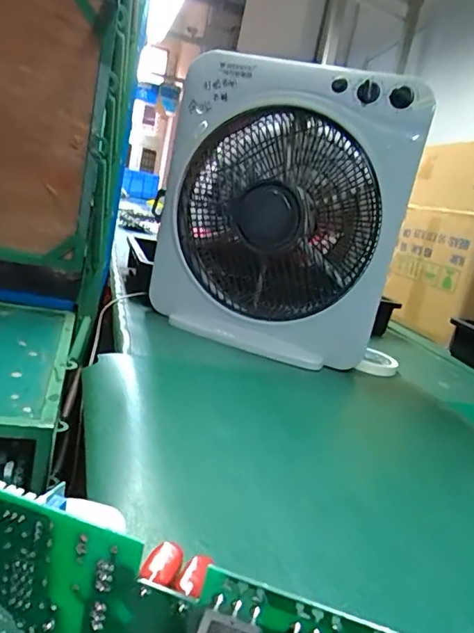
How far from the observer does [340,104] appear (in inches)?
26.55

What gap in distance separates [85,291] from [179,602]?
1.019m

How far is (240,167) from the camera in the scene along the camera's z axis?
763mm

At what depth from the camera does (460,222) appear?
3.411ft

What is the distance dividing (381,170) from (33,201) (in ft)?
2.283

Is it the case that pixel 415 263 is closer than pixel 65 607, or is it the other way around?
pixel 65 607

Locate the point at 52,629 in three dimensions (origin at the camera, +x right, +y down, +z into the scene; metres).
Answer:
(-0.060, 0.102, 0.164)

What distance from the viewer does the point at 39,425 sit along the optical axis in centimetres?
65.6

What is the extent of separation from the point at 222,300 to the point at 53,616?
64.2 cm

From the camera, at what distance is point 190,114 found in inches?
30.01

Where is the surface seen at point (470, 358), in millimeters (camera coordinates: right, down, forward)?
(447, 80, 964)

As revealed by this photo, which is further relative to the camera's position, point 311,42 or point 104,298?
point 311,42

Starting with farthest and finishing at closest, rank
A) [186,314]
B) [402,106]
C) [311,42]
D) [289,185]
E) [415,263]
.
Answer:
[311,42] > [415,263] > [186,314] > [289,185] > [402,106]

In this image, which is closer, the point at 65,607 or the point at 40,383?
the point at 65,607

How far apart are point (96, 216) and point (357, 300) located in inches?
23.23

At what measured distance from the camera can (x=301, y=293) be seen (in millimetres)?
771

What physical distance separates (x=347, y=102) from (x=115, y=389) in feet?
1.573

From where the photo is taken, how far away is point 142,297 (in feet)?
2.953

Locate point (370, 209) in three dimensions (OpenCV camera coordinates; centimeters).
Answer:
(18.3, -14.7, 68.9)

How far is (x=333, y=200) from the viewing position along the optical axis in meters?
0.735

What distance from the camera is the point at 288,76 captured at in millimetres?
696

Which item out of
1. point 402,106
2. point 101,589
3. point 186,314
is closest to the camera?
point 101,589

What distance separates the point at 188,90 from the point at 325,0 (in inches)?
79.76
